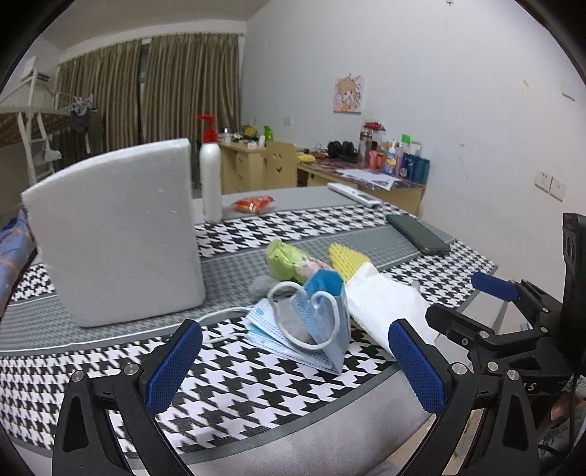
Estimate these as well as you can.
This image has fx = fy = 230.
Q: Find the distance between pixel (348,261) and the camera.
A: Approximately 10 in.
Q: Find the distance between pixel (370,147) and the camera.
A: Approximately 46 in.
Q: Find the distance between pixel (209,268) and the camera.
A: Approximately 11 in.
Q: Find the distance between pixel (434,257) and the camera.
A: Approximately 14 in.
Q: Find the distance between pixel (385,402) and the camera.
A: Approximately 6 in.
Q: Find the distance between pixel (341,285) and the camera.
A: Approximately 5 in.
